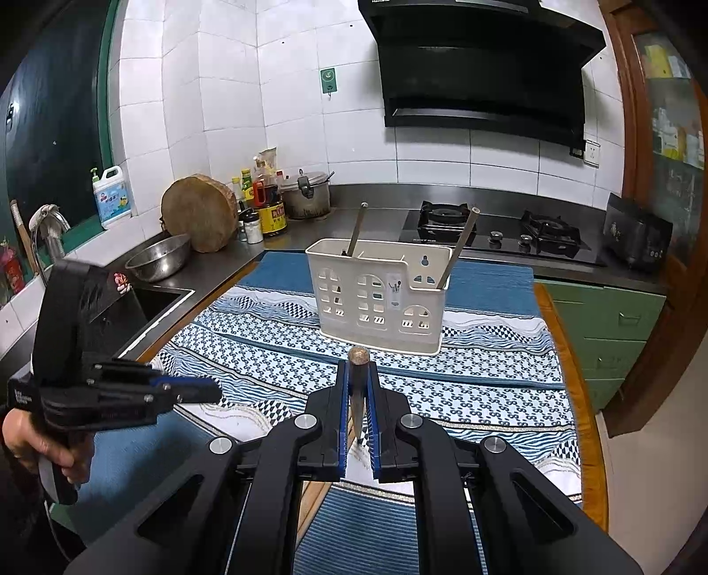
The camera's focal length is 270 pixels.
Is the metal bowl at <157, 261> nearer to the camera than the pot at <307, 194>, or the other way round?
The metal bowl.
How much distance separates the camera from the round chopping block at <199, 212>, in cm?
83.9 cm.
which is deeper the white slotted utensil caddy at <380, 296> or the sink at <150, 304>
The sink.
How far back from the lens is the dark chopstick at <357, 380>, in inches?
4.4 in.
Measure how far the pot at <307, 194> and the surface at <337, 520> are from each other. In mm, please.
1004 mm.
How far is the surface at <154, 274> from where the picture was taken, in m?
0.743 m.
